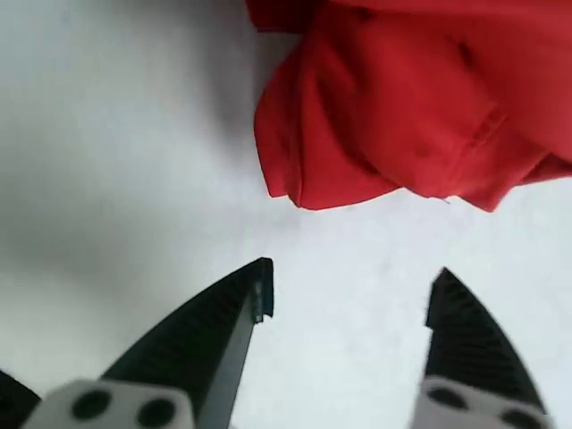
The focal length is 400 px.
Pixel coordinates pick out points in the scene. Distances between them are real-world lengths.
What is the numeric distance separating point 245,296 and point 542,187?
12.6 centimetres

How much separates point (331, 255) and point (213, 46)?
0.09m

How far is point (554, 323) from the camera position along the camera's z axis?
0.593 ft

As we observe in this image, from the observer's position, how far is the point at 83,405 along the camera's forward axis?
71mm

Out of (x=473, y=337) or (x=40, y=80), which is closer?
(x=473, y=337)

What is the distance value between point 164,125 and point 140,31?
0.03 metres

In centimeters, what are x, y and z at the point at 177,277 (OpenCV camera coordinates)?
(-5.1, 2.7, 17.3)

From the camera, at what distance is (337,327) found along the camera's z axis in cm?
18.2

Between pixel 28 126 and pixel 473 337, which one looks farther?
pixel 28 126

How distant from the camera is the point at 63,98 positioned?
14.8cm

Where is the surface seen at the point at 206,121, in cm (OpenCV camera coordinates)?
(-3.3, -3.5, 15.1)

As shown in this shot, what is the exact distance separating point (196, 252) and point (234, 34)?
86 millimetres

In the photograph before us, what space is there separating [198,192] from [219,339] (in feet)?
0.26

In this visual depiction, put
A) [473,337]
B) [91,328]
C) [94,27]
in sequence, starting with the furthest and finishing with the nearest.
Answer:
[91,328]
[94,27]
[473,337]

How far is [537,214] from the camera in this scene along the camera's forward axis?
0.535 feet

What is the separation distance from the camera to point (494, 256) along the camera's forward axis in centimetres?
16.9

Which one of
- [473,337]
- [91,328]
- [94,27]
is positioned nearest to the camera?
[473,337]

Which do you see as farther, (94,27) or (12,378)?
(12,378)

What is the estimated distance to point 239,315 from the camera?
103mm

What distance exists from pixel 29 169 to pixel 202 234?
71 mm

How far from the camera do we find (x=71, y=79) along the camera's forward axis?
14.6 cm

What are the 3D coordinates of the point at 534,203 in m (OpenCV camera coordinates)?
(0.095, -0.005, 0.162)

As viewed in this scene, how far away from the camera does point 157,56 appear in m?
0.14
